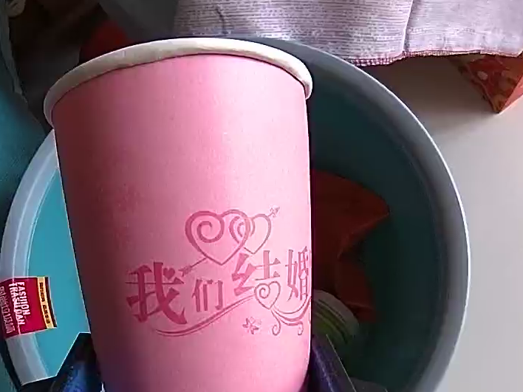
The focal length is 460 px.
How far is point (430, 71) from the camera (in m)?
0.62
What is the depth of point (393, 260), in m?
0.26
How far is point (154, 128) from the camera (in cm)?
8.6
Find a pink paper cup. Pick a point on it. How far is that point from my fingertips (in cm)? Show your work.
Where the fingertips would meet: at (206, 356), depth ≈ 12.9 cm
Pink paper cup: at (182, 140), depth ≈ 8.7 cm
Ahead = object depth - fingertip depth = 8.7 - 12.9 = -4.2 cm
Right of the fingertips ≈ -0.5 cm
Down from the fingertips ≈ -5.4 cm
Straight-line distance = √(ahead² + right² + down²) = √((-4.2)² + (-0.5)² + (-5.4)²) = 6.9 cm
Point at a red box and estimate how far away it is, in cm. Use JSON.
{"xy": [502, 77], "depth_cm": 50.7}
